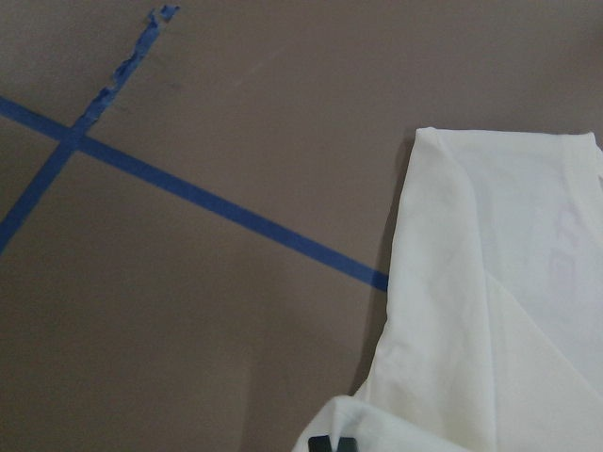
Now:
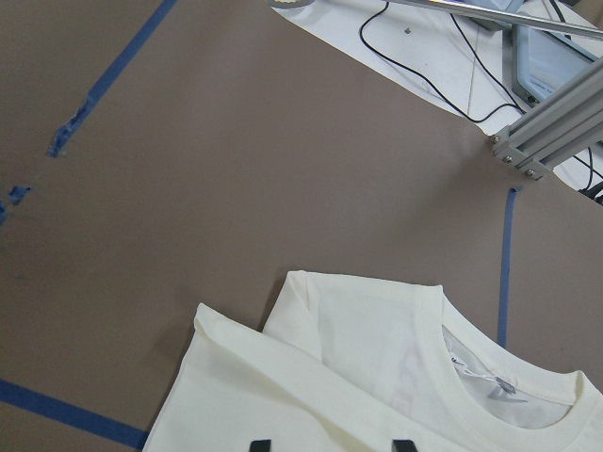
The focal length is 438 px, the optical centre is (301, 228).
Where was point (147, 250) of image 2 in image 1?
[288, 72]
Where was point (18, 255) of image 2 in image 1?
[170, 69]
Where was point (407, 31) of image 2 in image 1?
out of view
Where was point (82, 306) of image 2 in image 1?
[231, 118]
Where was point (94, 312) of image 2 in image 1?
[242, 124]
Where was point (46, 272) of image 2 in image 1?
[196, 86]
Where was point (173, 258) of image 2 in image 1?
[314, 80]
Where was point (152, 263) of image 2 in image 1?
[293, 83]
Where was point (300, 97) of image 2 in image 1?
out of view
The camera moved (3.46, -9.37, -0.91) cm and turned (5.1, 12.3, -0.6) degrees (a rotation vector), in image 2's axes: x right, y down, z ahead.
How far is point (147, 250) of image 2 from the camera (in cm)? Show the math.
Same point in image 1: (288, 72)
Lens distortion: small
Corrected for the turn = (288, 72) rotated by (-5.1, -12.3, 0.6) degrees = (195, 110)
Parallax in y = 110 - 250 = -140 px
Pixels from centre = 110 - 228 = -118 px
Depth = (focal length * move down - pixels from centre * move ahead) / parallax = (438 * (-9.37) - (-118) * (-0.91)) / (-140) = (-4104.06 - 107.38) / (-140) = -4211.44 / (-140) = 30.1 cm
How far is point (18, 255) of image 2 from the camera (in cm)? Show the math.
Same point in image 1: (170, 69)
Lens distortion: small
Corrected for the turn = (170, 69) rotated by (-5.1, -12.3, 0.6) degrees = (66, 98)
Parallax in y = 98 - 255 = -157 px
Pixels from centre = 98 - 228 = -130 px
Depth = (focal length * move down - pixels from centre * move ahead) / parallax = (438 * (-9.37) - (-130) * (-0.91)) / (-157) = (-4104.06 - 118.3) / (-157) = -4222.36 / (-157) = 26.9 cm
